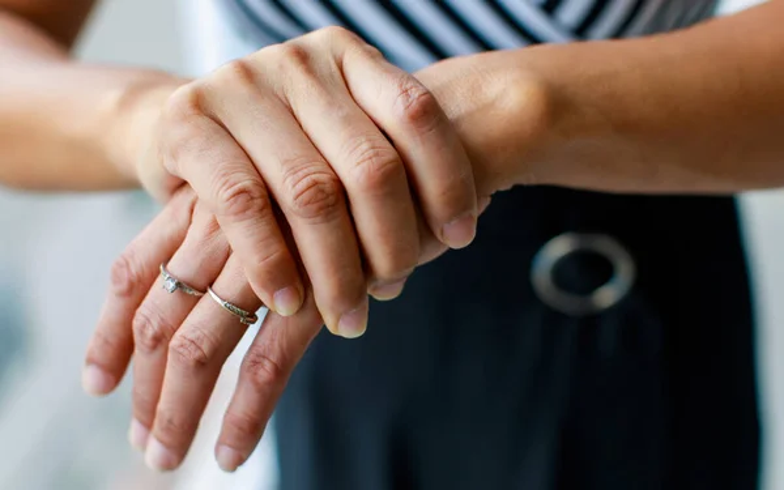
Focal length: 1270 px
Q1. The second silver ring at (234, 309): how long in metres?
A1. 0.020 metres

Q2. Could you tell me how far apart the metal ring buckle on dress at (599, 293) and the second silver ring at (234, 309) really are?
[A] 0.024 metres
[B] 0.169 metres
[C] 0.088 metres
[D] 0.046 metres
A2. [B]

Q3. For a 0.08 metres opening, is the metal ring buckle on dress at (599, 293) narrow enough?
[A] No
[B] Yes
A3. [B]

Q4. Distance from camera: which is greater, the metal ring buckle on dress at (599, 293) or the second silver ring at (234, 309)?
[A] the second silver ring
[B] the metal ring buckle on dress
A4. [B]

